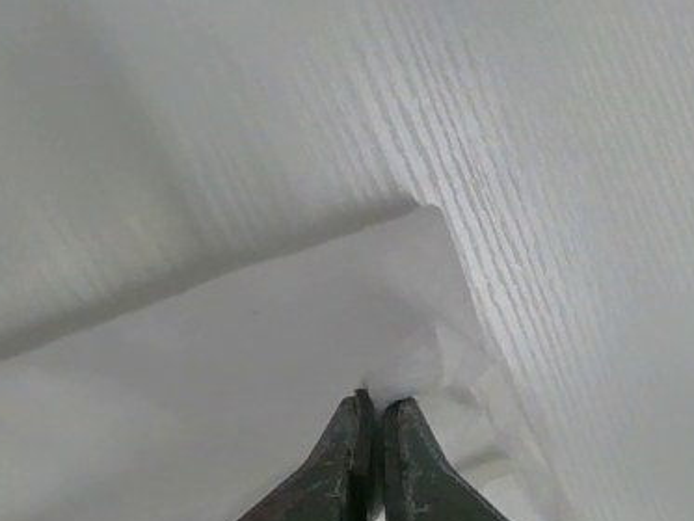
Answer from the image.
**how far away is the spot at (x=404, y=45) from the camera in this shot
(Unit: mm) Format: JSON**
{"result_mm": 223}

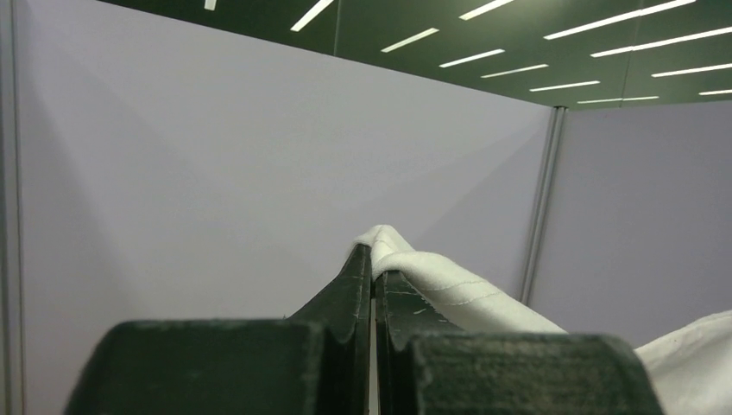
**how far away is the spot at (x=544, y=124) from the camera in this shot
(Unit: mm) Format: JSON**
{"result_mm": 1057}

